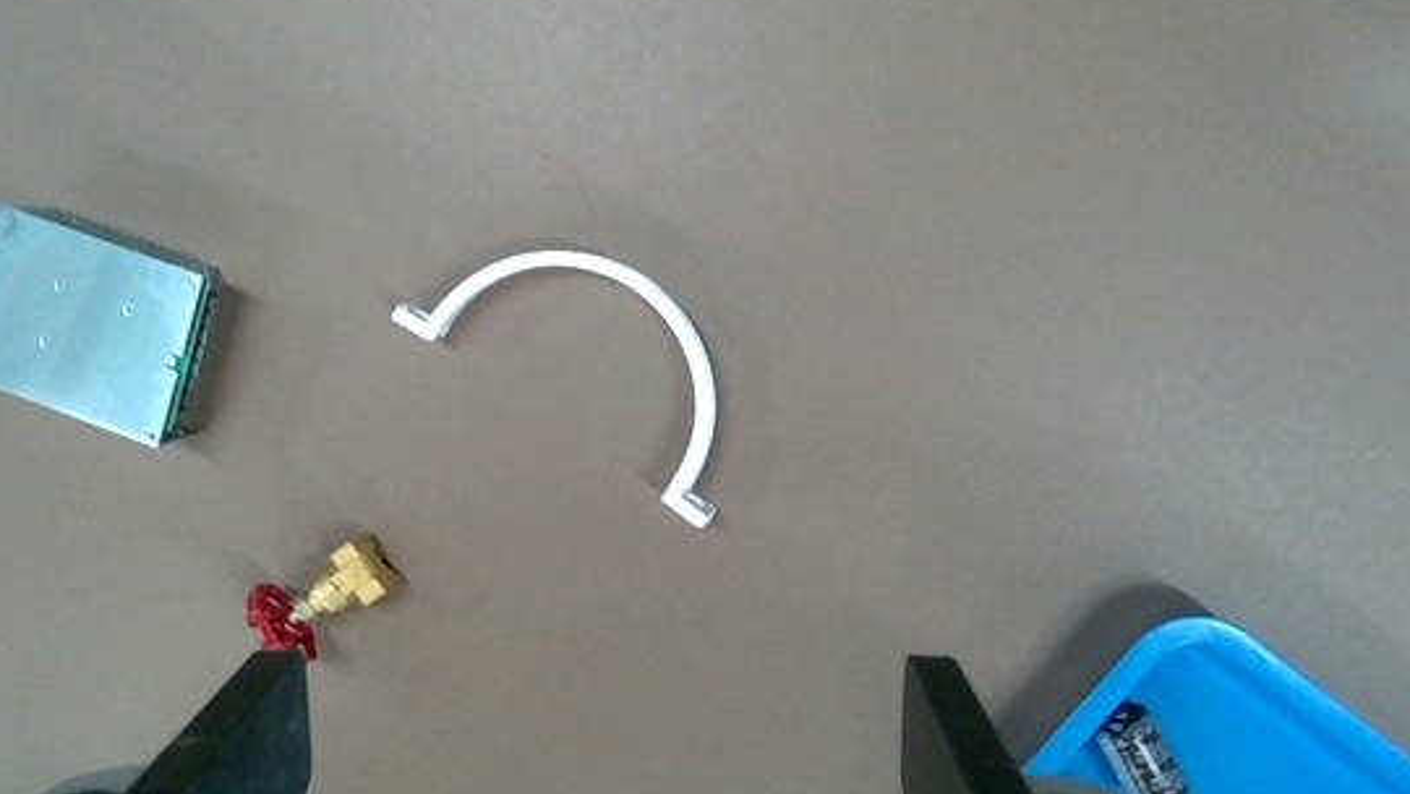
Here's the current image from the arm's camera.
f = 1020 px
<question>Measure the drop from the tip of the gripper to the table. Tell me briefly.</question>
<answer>The tips are 38.1 centimeters up.</answer>
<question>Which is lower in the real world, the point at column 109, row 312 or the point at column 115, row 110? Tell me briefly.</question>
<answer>It's the point at column 115, row 110.</answer>
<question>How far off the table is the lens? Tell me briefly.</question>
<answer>The camera is at 53.7 centimeters.</answer>
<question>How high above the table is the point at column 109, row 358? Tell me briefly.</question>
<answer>It's 3.6 centimeters up.</answer>
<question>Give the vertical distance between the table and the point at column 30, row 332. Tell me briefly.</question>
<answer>Its height is 3.6 centimeters.</answer>
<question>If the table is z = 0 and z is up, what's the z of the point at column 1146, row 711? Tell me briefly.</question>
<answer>It's 2.3 centimeters up.</answer>
